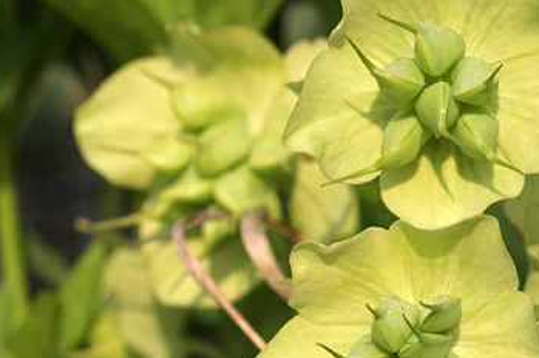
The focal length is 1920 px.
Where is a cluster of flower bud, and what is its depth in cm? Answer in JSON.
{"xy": [434, 97], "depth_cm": 30.6}
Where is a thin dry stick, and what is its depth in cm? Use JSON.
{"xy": [210, 284], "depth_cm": 35.6}
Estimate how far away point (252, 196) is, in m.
0.365
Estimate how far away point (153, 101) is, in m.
0.387
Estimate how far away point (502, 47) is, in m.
0.317
